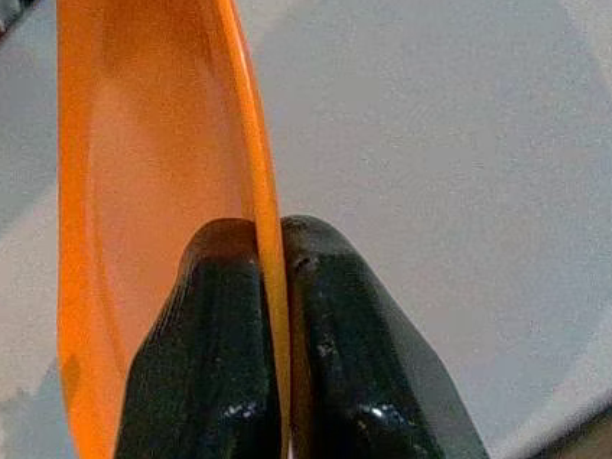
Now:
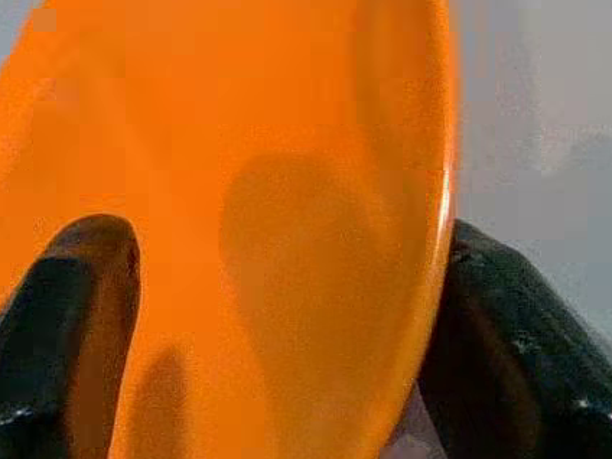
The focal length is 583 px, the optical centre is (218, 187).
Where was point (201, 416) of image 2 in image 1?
hidden
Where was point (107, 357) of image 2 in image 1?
on the gripper
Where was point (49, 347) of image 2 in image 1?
on the gripper
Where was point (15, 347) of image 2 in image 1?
on the gripper
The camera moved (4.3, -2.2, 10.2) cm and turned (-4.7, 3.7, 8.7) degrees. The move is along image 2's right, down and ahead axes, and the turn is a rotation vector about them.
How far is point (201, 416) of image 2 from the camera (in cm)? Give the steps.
In image 1: hidden, so can't triangulate
Depth: about 11.6 cm
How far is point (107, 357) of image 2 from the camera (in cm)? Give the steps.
In image 1: it moves with the camera, so can't triangulate
Depth: about 8.0 cm
